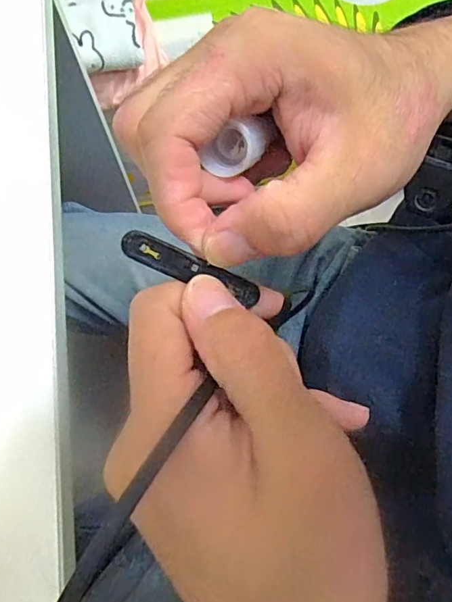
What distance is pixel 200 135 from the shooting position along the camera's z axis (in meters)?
0.149

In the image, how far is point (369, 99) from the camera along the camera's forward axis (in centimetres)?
15.3

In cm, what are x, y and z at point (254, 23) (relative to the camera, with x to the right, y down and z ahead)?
(0.9, -8.8, 14.2)

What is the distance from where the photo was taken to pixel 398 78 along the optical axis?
159 mm

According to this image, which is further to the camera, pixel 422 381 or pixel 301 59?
pixel 422 381

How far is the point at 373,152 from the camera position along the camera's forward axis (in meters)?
0.151

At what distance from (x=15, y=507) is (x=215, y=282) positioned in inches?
4.88

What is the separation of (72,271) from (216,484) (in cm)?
40.1

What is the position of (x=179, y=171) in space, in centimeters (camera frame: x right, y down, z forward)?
(-1.5, -4.2, 15.1)

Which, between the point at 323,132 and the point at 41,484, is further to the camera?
the point at 41,484

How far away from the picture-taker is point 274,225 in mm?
144

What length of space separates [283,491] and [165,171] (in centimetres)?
9.7

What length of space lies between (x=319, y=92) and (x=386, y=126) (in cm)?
2.5

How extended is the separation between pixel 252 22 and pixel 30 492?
0.195m

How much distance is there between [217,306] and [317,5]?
68.9cm

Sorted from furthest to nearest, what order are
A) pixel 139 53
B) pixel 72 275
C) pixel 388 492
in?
pixel 139 53 > pixel 72 275 > pixel 388 492

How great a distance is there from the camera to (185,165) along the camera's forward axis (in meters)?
0.151

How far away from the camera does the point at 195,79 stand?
143 millimetres

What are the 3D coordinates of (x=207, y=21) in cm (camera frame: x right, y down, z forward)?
(-2.6, -39.5, 63.5)

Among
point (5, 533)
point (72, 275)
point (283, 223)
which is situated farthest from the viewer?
point (72, 275)

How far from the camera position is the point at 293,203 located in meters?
0.143

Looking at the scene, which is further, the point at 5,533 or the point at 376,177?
the point at 5,533

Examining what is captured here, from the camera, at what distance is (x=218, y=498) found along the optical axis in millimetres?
141
